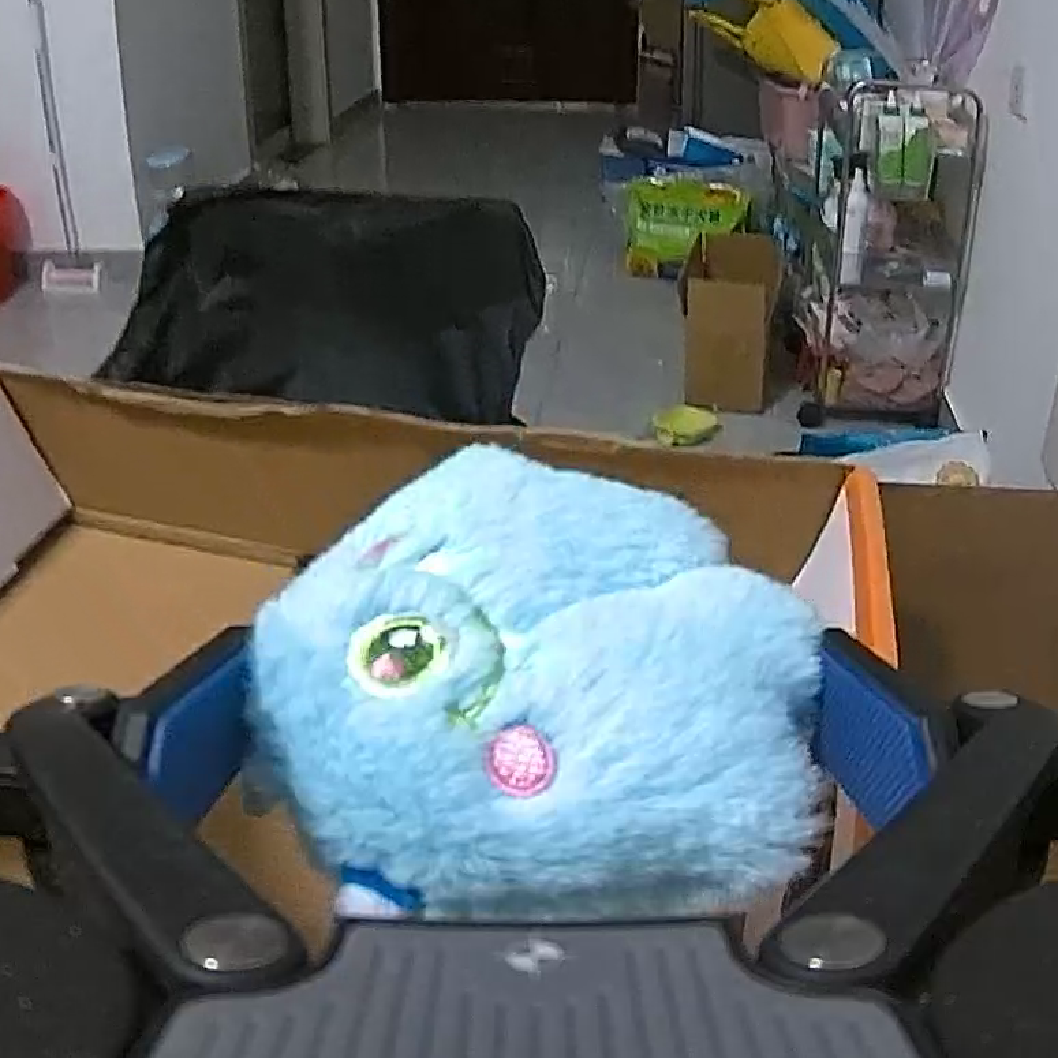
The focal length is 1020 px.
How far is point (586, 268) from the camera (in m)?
2.82
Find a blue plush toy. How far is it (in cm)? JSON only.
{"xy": [531, 705], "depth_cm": 11.6}
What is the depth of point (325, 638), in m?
0.13
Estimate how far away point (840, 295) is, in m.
1.86
